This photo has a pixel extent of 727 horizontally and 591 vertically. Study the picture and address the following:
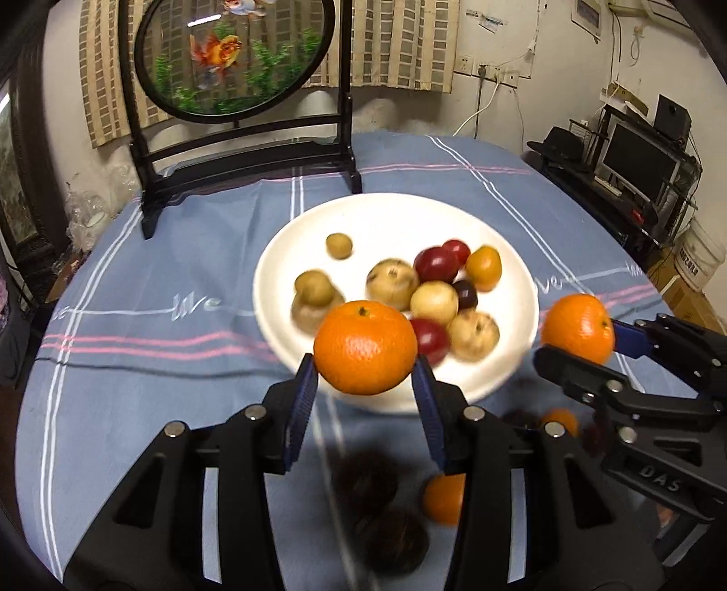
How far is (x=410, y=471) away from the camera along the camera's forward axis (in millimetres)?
155

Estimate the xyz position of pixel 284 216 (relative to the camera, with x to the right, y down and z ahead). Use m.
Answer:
(-0.104, -0.096, 0.353)

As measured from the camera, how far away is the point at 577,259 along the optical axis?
0.298m

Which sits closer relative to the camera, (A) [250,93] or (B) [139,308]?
(B) [139,308]

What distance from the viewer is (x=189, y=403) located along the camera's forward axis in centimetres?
17.5

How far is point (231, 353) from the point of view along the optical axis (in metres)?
0.199

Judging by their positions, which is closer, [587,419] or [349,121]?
[587,419]

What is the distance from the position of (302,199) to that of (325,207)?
10.5 centimetres

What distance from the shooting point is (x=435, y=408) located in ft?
0.275

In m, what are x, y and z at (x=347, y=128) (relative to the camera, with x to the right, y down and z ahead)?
(-0.025, -0.253, 0.391)

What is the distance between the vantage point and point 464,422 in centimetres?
7.3

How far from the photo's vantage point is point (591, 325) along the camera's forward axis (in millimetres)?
100

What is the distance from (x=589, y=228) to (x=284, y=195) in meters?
0.512

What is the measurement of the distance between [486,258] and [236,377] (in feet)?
0.785

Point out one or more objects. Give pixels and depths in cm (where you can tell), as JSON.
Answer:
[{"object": "orange mandarin", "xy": [366, 348], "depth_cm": 10.2}, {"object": "black-framed round goldfish screen", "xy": [236, 59]}, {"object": "white oval plate", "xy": [386, 214], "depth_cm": 32.5}]

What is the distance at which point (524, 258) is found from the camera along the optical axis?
0.299 metres

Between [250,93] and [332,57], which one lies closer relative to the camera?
[250,93]

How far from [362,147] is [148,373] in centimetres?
52.6
